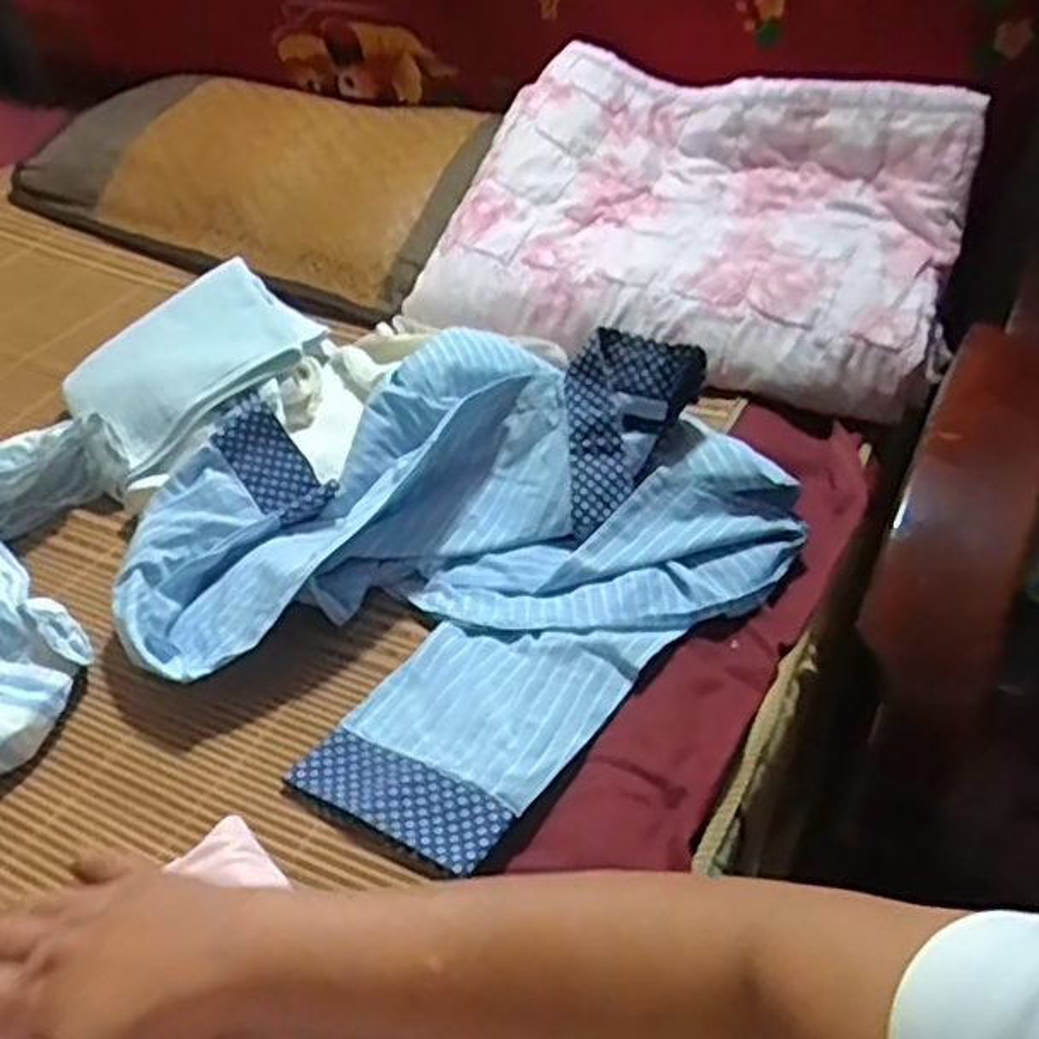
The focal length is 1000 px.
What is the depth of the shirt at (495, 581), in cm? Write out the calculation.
Edge pixels: (305, 793), (685, 413)
Physical size ≈ 35.3 cm
Apparent size = √((685 − 305)² + (793 − 413)²) = 537 px
Distance = focal length × physical size / apparent size = 1000 × 35.3 / 537 = 65.7 cm
